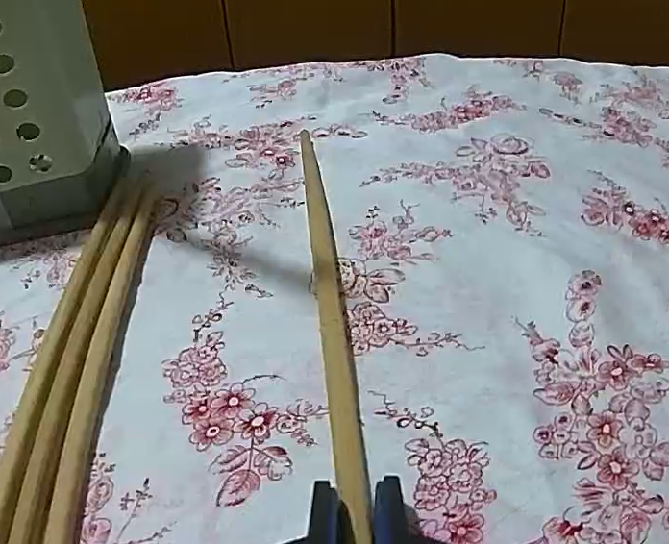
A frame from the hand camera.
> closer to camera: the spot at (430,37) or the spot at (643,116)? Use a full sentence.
Out of the spot at (430,37) and the spot at (643,116), closest to the camera is the spot at (643,116).
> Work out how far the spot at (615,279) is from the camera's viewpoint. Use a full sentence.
Measured from the camera, the spot at (615,279) is 18.2 centimeters away.
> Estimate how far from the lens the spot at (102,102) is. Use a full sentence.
The distance from the camera to the spot at (102,102) is 23.0 centimeters.
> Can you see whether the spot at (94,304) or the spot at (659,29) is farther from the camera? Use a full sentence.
Between the spot at (94,304) and the spot at (659,29), the one lying at greater depth is the spot at (659,29).
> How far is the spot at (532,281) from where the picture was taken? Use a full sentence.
The range from the camera to the spot at (532,281) is 18.4 centimeters.
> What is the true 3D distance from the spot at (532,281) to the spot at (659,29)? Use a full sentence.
The direct distance between the spot at (532,281) and the spot at (659,29) works out to 150.5 centimeters.
